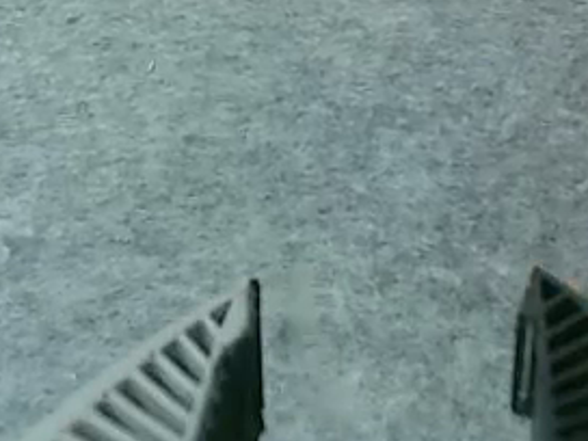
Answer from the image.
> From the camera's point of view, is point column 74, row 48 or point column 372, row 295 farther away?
Point column 74, row 48.
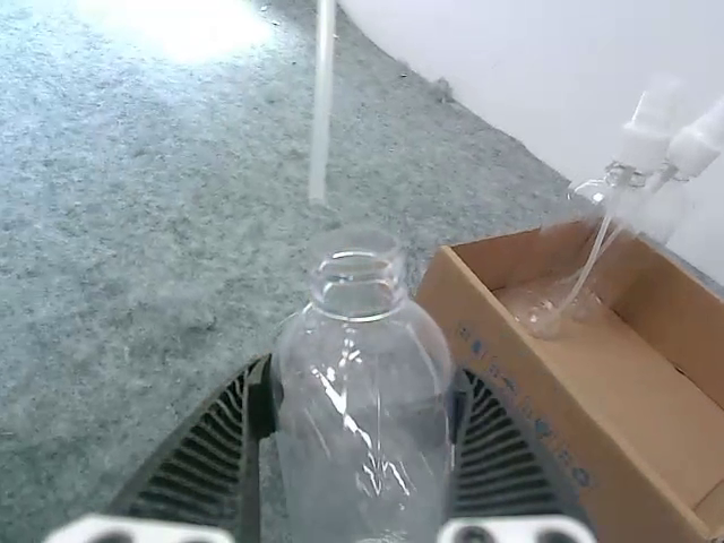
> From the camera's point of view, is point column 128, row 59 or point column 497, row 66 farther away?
Point column 497, row 66.
